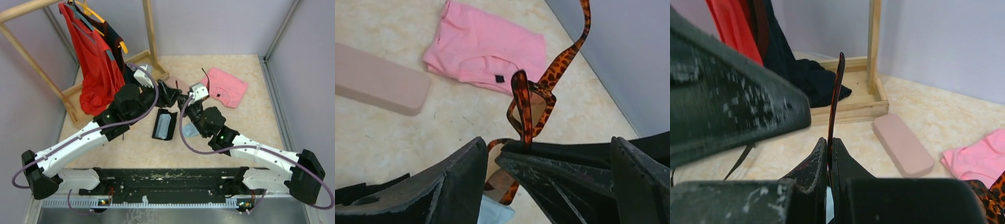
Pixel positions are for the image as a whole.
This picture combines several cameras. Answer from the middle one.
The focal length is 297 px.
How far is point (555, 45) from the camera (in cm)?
73.5
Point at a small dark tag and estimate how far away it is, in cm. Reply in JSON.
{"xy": [499, 79], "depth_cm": 56.8}
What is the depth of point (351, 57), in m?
0.434
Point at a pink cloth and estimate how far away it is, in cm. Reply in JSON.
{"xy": [486, 50], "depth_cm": 58.9}
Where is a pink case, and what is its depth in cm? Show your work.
Pixel: (365, 76)
Opposite edges: (357, 100), (371, 55)
Size in the image = √((371 − 357)² + (100 − 55)²) = 47 px
Real size ≈ 7.2 cm
Depth = focal length × real size ÷ size in the image = 297 × 7.2 ÷ 47 = 45.5 cm
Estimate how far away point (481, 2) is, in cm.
67.6
